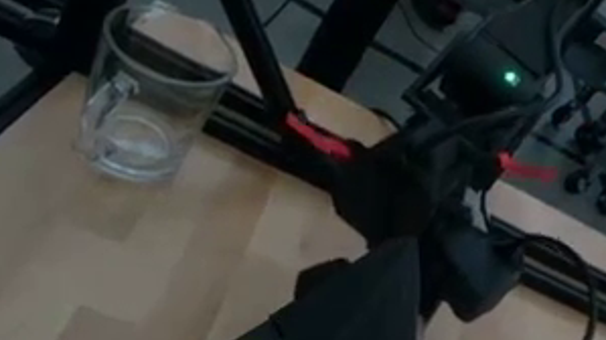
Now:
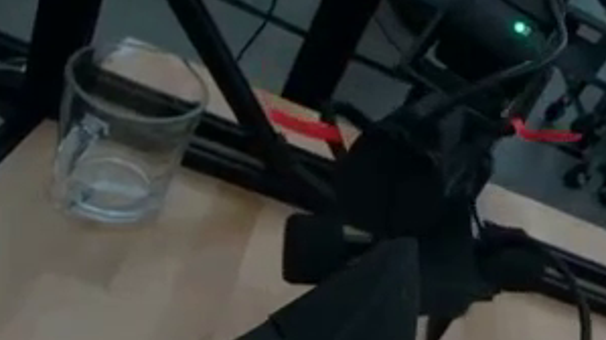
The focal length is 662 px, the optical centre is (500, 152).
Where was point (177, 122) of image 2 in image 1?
[202, 88]
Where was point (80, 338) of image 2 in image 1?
[92, 290]
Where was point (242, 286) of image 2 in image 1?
[251, 254]
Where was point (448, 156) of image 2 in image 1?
moved
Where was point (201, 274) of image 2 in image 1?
[213, 239]
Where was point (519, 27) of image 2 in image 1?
moved
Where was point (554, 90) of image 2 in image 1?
[562, 94]
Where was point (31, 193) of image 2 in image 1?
[55, 143]
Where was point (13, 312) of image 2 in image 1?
[30, 258]
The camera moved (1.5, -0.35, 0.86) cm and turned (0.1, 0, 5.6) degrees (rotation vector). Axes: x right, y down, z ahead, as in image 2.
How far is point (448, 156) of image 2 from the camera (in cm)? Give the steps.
Match in image 1: it moved, so can't triangulate
Estimated depth ≈ 37.4 cm
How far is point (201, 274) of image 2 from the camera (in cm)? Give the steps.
Match in image 1: (213, 239)
Lens distortion: small
Corrected for the turn = (213, 239) rotated by (-0.1, 0, -5.6) degrees = (223, 268)
Shift in x = 223 - 201 = 22 px
Pixels from centre = 223 - 500 = -277 px
Depth = (focal length · move right - pixels from centre · move ahead) / shift = (662 · 1.5 - (-277) · 0.86) / 22 = (993 - (-238.22)) / 22 = 1231.22 / 22 = 56.0 cm
